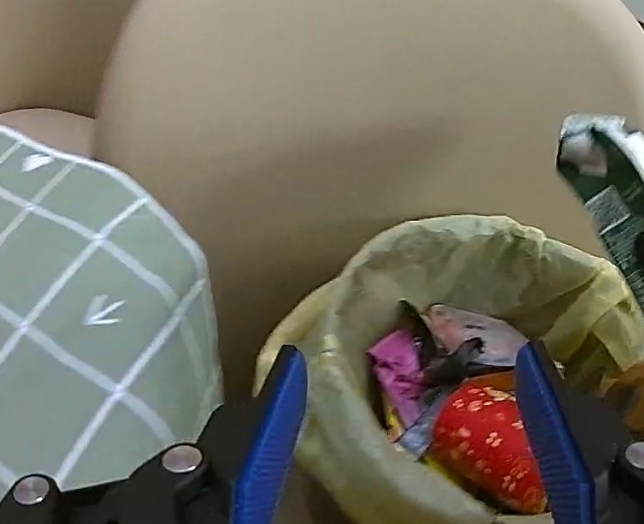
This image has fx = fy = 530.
the pale yellow bag at x=504, y=247 depth estimate - 14 inches.
